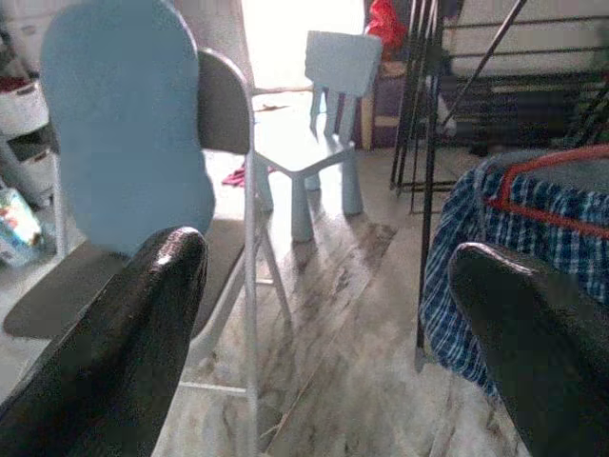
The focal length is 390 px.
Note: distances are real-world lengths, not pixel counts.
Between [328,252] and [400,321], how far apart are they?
0.358m

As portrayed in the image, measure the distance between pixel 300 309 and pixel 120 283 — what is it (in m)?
1.082

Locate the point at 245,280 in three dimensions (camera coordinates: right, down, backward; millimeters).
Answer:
(-117, 101, -715)

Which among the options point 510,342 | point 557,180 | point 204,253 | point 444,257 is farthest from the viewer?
point 444,257

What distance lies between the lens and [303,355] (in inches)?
39.49

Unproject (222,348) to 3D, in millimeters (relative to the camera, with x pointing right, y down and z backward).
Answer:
(-233, 328, -1030)

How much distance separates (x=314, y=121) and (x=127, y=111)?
2.968ft

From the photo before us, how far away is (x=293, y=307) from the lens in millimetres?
1139

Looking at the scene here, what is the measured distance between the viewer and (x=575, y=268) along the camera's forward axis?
0.361 m

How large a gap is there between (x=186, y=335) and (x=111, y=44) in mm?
689

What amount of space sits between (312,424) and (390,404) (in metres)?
0.183

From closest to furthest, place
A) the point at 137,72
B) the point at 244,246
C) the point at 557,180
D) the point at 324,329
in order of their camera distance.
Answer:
the point at 557,180 → the point at 137,72 → the point at 244,246 → the point at 324,329

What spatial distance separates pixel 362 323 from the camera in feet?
3.531

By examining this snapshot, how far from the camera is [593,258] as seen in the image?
1.146ft

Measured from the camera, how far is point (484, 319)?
0.087 m

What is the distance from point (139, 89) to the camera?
0.634 meters

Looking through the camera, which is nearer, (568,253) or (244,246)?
(568,253)

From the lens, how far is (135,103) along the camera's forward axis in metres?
0.640

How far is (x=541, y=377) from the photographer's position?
0.068 m

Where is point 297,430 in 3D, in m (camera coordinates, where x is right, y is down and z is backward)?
(-0.027, 0.451, -0.849)

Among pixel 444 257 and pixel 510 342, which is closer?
pixel 510 342

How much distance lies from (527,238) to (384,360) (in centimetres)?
67.9

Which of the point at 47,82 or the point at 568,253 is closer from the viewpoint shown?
the point at 568,253
